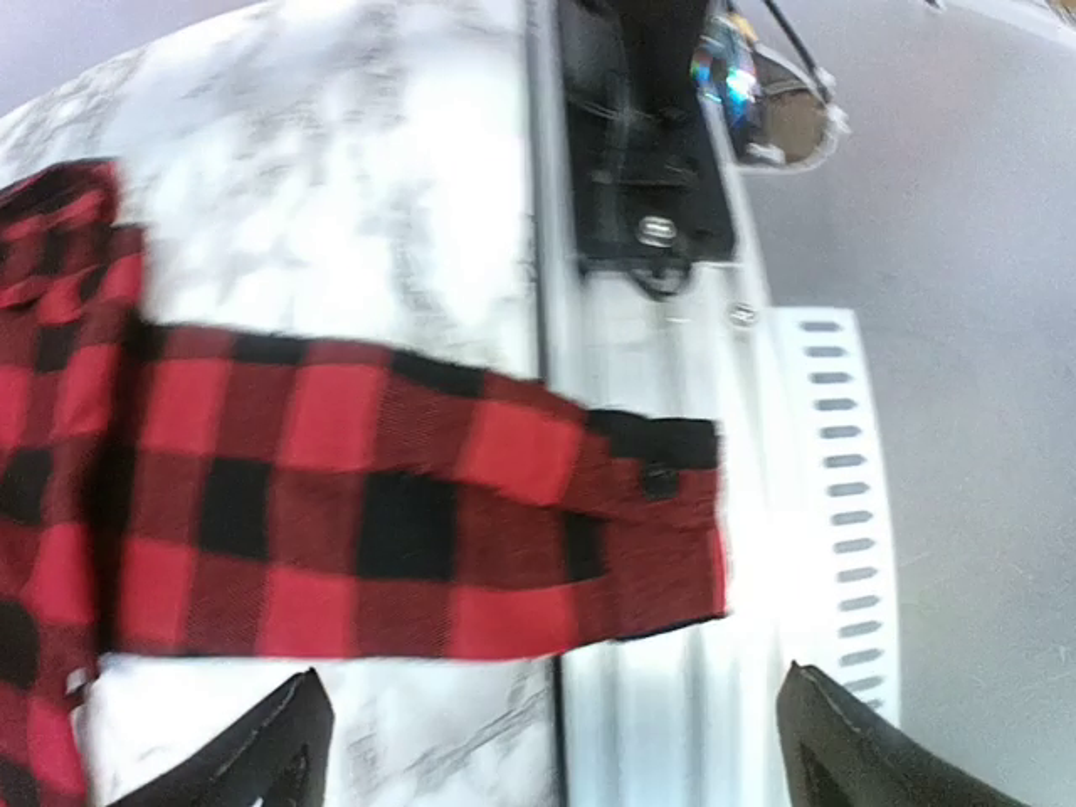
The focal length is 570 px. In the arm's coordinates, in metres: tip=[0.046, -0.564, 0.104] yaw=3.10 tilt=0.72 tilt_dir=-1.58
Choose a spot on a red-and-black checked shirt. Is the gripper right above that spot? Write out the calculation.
Red-and-black checked shirt: at (219, 491)
Where the gripper would land: (561, 653)
Offset right in the picture ≈ -0.132 m
Offset up in the picture ≈ 0.053 m
Picture right, in the arm's axes = (cos(yaw), sin(yaw)) = (cos(3.10), sin(3.10)) = (-0.999, 0.042)
Picture up, in the arm's axes = (-sin(yaw), cos(yaw)) = (-0.042, -0.999)
Move = offset right · picture right + offset up · picture up = -0.132 · (-0.999, 0.042) + 0.053 · (-0.042, -0.999) = (0.130, -0.058) m
Target = tip + move = (0.046, -0.564) + (0.130, -0.058) = (0.176, -0.622) m
Distance to move = √(0.130² + (-0.058)²) = 0.142 m
Lined up (within 0.02 m)? 0.142 ≥ 0.02, so no
